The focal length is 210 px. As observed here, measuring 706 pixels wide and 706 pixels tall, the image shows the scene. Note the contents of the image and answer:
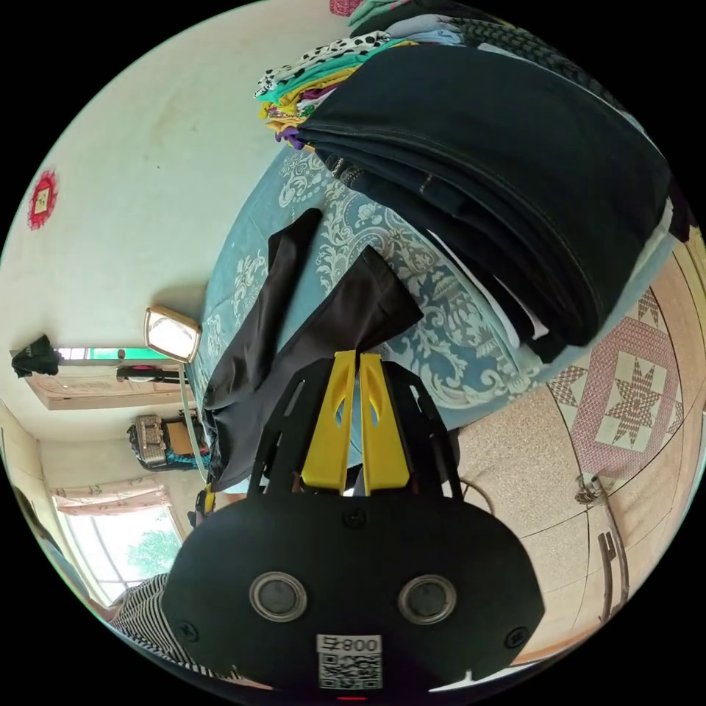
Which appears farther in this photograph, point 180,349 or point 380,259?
point 180,349

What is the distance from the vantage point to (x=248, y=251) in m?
0.595

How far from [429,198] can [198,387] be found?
1.461 metres

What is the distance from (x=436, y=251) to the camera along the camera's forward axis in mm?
234

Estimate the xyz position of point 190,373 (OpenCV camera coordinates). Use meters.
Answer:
(-1.148, 0.097, 1.158)

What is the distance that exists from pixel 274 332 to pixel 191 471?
3.368 metres

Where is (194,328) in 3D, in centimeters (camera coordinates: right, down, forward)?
(-92.5, -17.6, 95.8)

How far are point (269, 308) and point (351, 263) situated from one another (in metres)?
0.225

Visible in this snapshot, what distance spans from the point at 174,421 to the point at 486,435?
3.155m

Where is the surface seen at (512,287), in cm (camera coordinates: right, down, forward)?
(11.4, -5.2, 12.0)

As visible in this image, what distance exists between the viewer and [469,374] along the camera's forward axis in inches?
8.60

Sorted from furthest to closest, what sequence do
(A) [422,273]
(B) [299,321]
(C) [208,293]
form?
1. (C) [208,293]
2. (B) [299,321]
3. (A) [422,273]

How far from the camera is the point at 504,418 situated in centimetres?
62.0

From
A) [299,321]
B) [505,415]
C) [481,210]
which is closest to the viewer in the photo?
[481,210]

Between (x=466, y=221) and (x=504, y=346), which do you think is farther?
(x=504, y=346)

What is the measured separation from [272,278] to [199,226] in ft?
2.200

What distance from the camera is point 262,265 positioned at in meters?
0.532

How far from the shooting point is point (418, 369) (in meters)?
0.258

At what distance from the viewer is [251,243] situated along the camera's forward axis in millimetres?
585

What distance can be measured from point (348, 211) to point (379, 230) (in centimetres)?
9.6

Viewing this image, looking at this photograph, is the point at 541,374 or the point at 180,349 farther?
the point at 180,349

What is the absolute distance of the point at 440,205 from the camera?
113 mm

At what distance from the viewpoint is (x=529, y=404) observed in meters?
0.568
